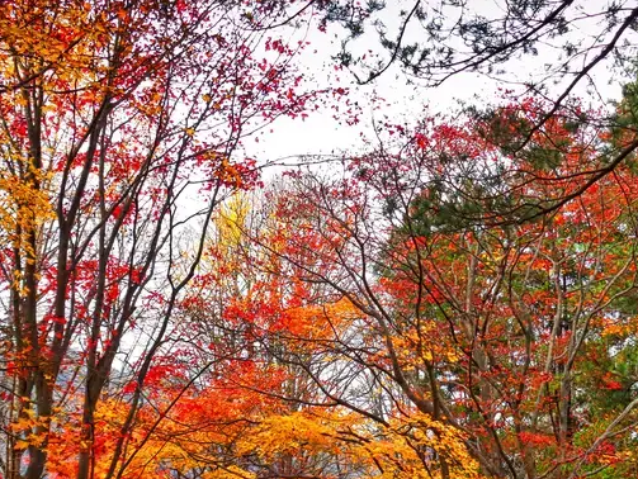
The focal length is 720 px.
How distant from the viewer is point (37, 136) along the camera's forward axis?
9381 millimetres

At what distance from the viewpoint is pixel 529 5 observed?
4.38 meters

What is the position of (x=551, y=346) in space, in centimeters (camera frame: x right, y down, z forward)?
(401, 185, 1204)

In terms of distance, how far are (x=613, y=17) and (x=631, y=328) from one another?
13.3m

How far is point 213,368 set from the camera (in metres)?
15.7

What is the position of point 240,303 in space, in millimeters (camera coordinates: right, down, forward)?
(-1690, 1442, 16129)

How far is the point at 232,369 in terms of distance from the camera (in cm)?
1539

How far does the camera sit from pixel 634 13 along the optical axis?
3971 millimetres

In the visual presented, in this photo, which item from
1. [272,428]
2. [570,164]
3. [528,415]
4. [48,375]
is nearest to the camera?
[570,164]

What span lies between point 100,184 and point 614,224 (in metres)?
8.64

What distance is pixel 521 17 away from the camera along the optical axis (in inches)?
172

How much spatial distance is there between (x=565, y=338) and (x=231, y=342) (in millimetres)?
6580

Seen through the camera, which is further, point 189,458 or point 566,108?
point 189,458

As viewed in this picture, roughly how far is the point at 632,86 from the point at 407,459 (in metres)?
8.12

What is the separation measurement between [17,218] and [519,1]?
668cm

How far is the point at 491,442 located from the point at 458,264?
3.55 m

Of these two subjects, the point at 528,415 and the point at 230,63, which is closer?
the point at 230,63

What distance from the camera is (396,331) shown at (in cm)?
1270

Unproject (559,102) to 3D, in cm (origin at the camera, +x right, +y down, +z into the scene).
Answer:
(143, -81, 425)

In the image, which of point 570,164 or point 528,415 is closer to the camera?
point 570,164

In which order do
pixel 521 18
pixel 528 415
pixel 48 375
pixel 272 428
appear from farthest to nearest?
1. pixel 528 415
2. pixel 272 428
3. pixel 48 375
4. pixel 521 18

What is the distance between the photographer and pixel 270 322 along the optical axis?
14.7 m

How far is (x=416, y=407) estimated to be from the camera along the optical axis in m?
12.4
